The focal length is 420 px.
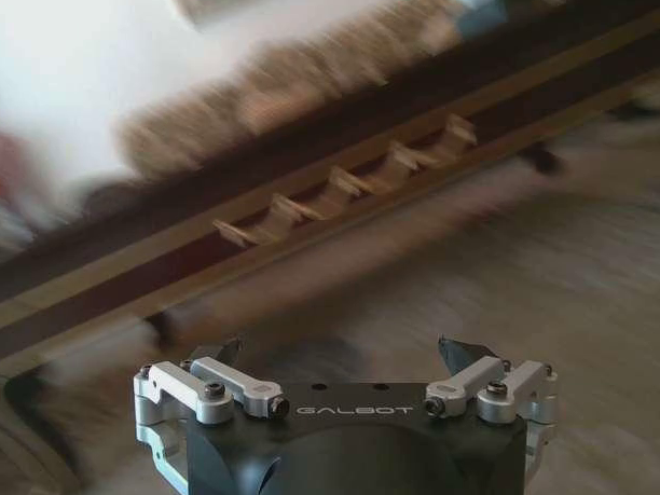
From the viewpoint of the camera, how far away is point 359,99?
59.9cm

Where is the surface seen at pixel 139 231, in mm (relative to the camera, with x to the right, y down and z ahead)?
(-273, -23, 597)

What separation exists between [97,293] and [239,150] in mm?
302

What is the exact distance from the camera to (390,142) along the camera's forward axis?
62.4 centimetres

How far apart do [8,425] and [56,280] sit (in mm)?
296

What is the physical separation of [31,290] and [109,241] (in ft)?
0.439

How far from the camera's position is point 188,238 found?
61.0 cm

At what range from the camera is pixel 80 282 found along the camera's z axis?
23.80 inches

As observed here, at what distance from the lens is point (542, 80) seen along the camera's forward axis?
66.9cm

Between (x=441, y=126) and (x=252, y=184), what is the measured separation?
0.970 feet

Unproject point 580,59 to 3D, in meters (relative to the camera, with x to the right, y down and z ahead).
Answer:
(0.398, -0.298, 0.676)

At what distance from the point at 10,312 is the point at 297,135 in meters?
0.488

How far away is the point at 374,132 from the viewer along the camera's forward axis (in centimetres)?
61.5

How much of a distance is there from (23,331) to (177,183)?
32.5 centimetres

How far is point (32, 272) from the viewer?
1.933 feet

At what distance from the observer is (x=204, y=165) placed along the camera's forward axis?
58.3 cm

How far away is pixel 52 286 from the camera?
0.597m

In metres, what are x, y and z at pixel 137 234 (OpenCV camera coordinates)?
(-0.276, -0.018, 0.598)
